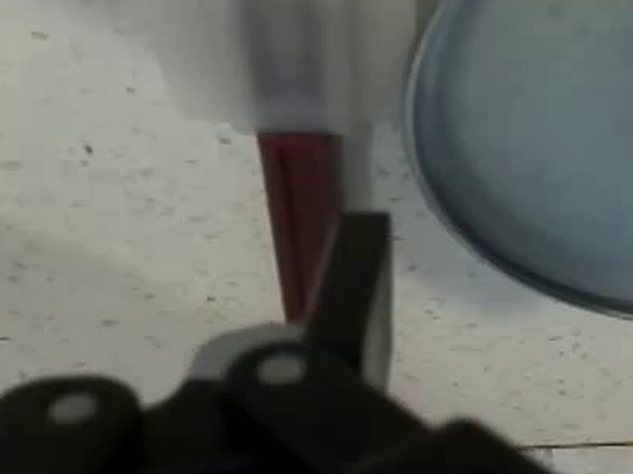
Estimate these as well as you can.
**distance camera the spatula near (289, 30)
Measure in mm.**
Maybe 216 mm.

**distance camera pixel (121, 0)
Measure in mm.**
Maybe 226 mm.

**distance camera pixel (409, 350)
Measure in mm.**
Maybe 340 mm.

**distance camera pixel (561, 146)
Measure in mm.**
Maybe 250 mm.

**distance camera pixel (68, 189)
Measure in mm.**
Maybe 279 mm.

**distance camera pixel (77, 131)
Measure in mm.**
Maybe 261 mm.

